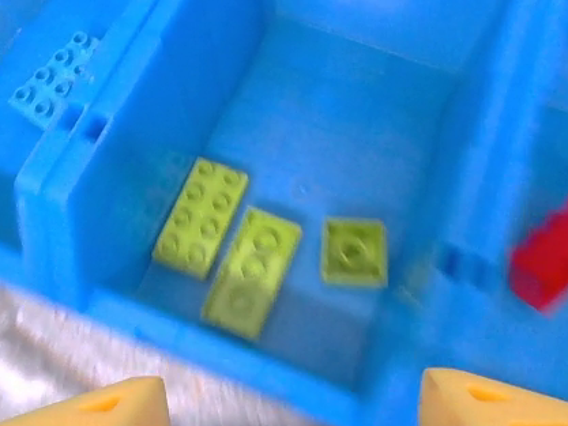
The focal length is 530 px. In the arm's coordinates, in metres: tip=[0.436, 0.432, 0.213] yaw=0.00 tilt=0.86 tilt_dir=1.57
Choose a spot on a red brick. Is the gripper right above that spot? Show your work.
Red brick: pixel (565, 249)
Spot straight below the gripper: (294, 416)
Offset right in the picture ≈ 0.138 m
Offset up in the picture ≈ 0.076 m
Picture right, in the arm's axes = (cos(yaw), sin(yaw)) = (cos(0.00), sin(0.00)) = (1.000, 0.000)
Picture up, in the arm's axes = (-sin(yaw), cos(yaw)) = (0.000, 1.000)
Move = offset right × picture right + offset up × picture up = 0.138 × (1.000, 0.000) + 0.076 × (0.000, 1.000) = (0.138, 0.076) m
New position = tip + move = (0.436, 0.432) + (0.138, 0.076) = (0.574, 0.508) m
Length of the move = √(0.138² + 0.076²) = 0.158 m
Lined up (within 0.02 m)? 0.158 ≥ 0.02, so no
